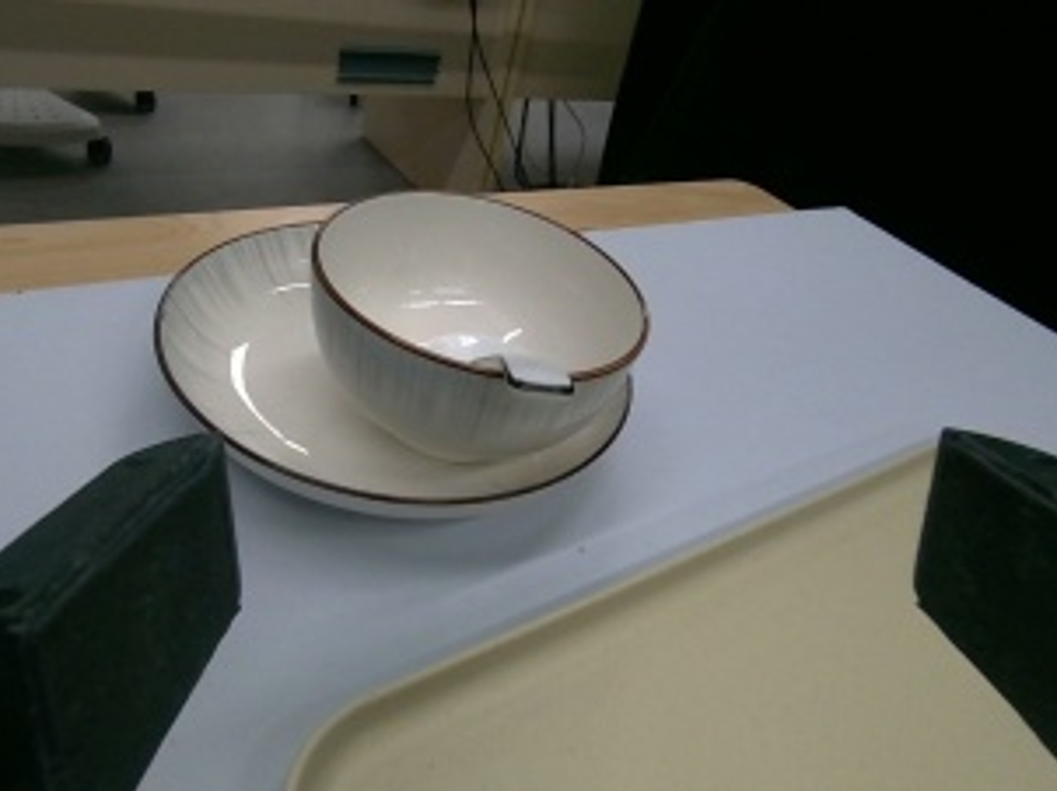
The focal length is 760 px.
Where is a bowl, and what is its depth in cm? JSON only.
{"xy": [477, 316], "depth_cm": 29.9}
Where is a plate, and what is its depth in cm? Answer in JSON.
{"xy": [243, 362], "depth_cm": 28.9}
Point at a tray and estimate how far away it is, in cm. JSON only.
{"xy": [740, 701], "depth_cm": 23.2}
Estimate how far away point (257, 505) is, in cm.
25.2
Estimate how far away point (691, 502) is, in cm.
30.0
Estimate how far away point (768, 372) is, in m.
0.391
